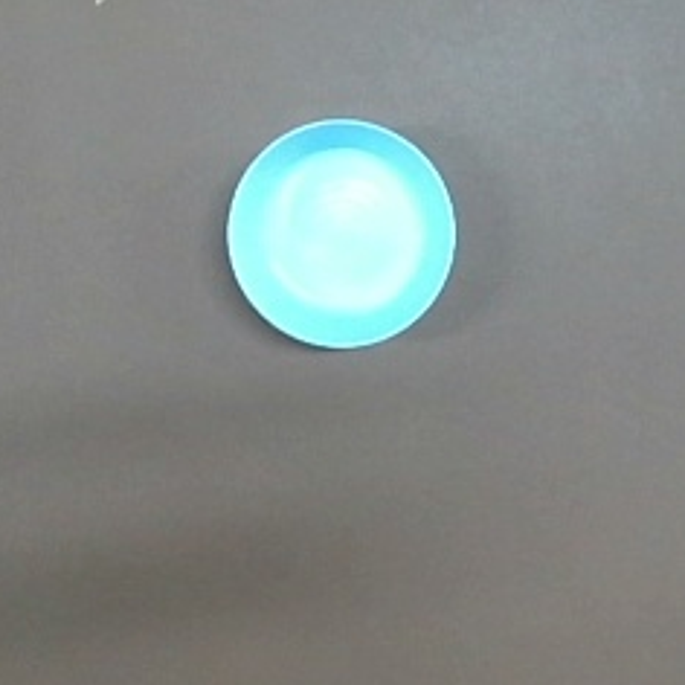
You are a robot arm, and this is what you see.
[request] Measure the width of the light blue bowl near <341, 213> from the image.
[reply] 122 mm.
